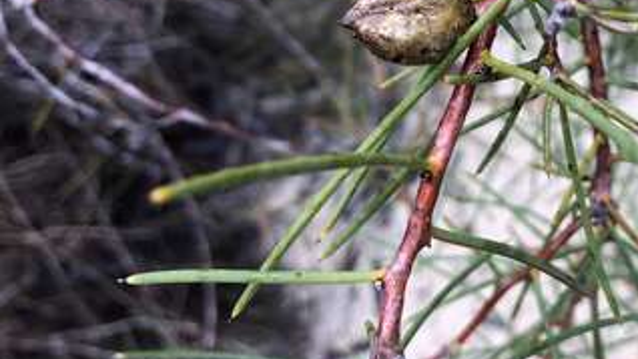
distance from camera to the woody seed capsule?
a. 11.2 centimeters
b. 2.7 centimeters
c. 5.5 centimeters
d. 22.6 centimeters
d.

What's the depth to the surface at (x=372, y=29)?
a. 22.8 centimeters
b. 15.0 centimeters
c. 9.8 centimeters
a.

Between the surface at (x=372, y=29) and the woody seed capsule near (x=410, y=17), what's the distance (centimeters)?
0.7 centimeters

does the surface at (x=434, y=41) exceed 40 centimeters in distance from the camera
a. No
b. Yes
a.

